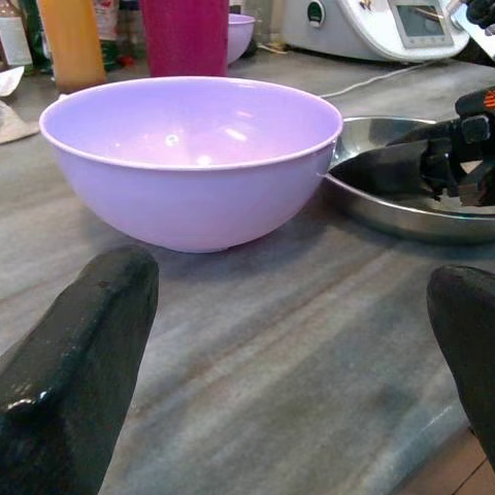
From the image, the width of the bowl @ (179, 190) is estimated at 114 mm.
